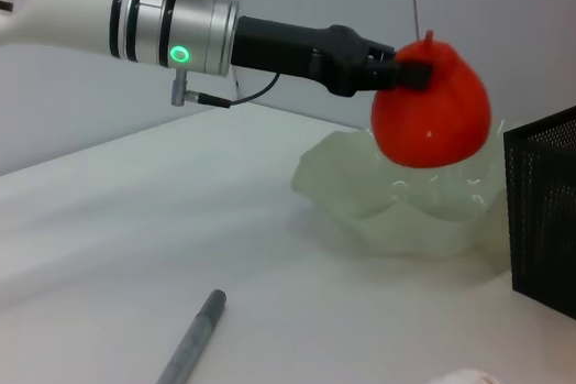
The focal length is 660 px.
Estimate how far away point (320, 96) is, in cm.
87.8
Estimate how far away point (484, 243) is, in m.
0.51
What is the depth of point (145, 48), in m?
0.45
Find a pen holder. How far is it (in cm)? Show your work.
Pixel: (561, 163)
Edges: (560, 112), (560, 311)
Size in pixels = 311 - 112 = 199 px
Physical size ~ 12.5 cm
Depth = focal length * physical size / size in pixels = 660 * 12.5 / 199 = 41.5 cm
